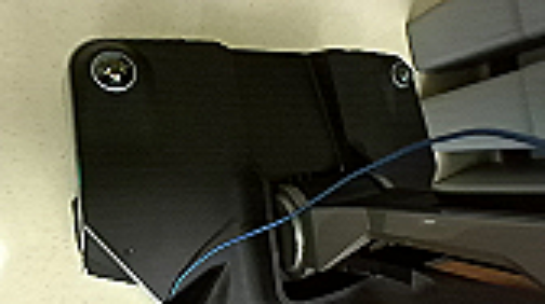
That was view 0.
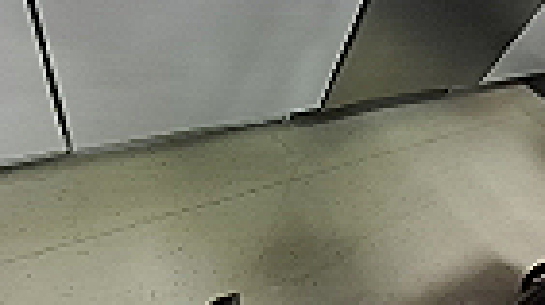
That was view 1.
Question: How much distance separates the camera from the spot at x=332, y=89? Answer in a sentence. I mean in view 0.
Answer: The spot at x=332, y=89 sits 55.1 cm from the camera.

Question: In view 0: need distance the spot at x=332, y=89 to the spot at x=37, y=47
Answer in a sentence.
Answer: Taking depth into account, the spot at x=332, y=89 and the spot at x=37, y=47 are 61.2 cm apart.

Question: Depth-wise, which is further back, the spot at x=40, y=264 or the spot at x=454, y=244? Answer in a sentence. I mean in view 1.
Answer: Of the two, the spot at x=40, y=264 and the spot at x=454, y=244, the farther is the spot at x=454, y=244.

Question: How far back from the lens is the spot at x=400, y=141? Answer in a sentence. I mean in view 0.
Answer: Along the camera's viewing axis, the spot at x=400, y=141 is 59.4 cm out.

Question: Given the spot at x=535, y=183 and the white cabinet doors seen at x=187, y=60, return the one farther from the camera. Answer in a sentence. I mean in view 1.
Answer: Between the spot at x=535, y=183 and the white cabinet doors seen at x=187, y=60, the more distant from the lens is the spot at x=535, y=183.

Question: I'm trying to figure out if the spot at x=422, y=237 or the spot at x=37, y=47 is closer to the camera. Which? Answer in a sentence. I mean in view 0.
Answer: Between the spot at x=422, y=237 and the spot at x=37, y=47, the one that comes first in depth is the spot at x=422, y=237.

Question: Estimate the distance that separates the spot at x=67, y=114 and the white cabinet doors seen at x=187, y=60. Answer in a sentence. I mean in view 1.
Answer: The straight-line distance between the spot at x=67, y=114 and the white cabinet doors seen at x=187, y=60 is 18.7 cm.

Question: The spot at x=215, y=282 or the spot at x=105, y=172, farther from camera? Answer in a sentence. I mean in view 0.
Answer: Measured from the camera, the farther of the spot at x=215, y=282 and the spot at x=105, y=172 is the spot at x=105, y=172.

